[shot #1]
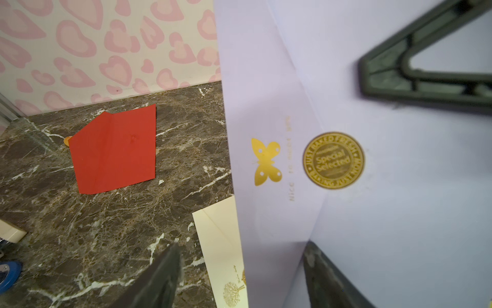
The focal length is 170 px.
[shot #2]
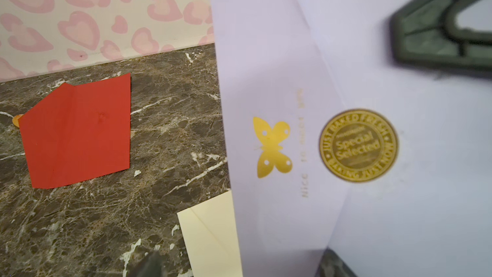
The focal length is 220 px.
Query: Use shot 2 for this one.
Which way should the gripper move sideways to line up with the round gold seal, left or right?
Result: Right
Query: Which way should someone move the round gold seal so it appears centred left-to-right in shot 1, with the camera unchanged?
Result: Left
